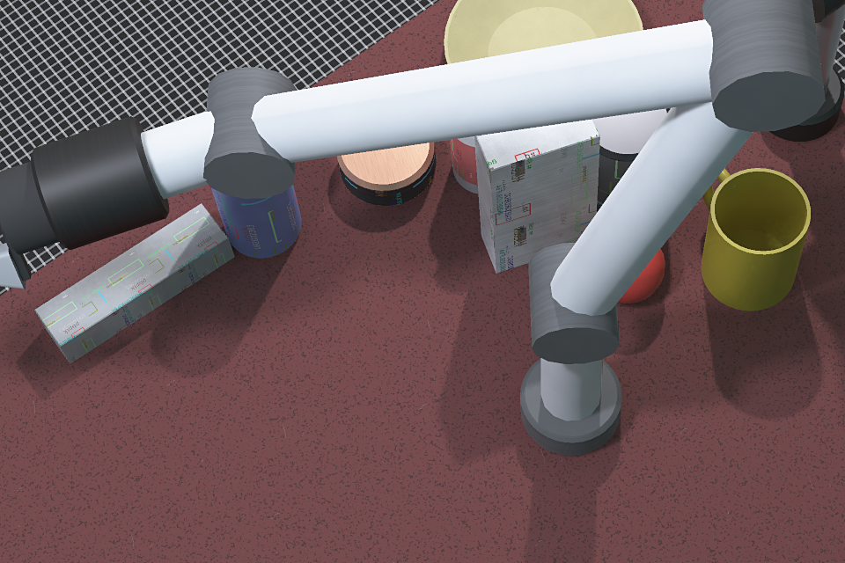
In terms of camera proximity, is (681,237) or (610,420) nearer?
(610,420)

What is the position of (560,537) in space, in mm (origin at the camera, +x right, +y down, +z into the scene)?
(109, 202, 1411)

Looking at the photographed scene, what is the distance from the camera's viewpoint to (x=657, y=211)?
1.119 meters

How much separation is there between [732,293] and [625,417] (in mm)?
136

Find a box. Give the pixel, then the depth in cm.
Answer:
[135,283], 149.7 cm

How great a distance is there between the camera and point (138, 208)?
1190mm

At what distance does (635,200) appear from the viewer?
1.125 metres

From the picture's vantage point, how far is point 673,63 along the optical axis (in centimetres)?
100.9

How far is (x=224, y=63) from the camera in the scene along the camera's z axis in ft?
8.559

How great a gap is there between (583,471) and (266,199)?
33.7 centimetres

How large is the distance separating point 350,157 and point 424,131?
428 millimetres

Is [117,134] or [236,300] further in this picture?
[236,300]

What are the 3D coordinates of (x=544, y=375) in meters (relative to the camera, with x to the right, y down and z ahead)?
(0.093, 0.072, 1.370)

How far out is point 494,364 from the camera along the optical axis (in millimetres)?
1482

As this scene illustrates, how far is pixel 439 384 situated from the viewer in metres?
1.477

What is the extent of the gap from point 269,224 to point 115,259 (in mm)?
136

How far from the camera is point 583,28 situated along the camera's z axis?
1.624 m

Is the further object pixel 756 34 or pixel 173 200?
pixel 173 200
